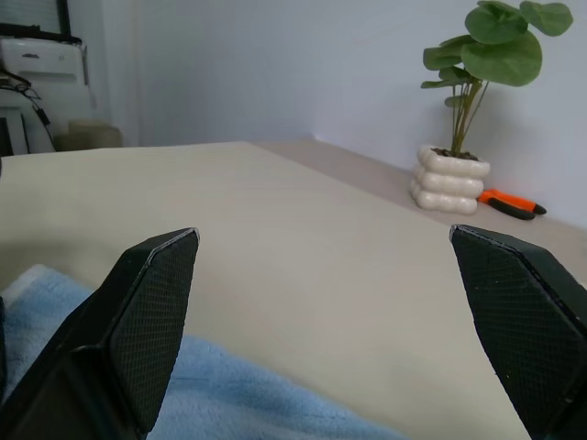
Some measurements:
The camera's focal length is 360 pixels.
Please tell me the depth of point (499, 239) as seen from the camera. about 82 mm
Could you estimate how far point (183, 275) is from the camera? about 91 mm
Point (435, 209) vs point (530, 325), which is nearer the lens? point (530, 325)
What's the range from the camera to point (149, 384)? about 69 mm
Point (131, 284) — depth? about 66 mm
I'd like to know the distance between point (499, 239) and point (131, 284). about 80 mm
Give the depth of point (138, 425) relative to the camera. about 65 mm
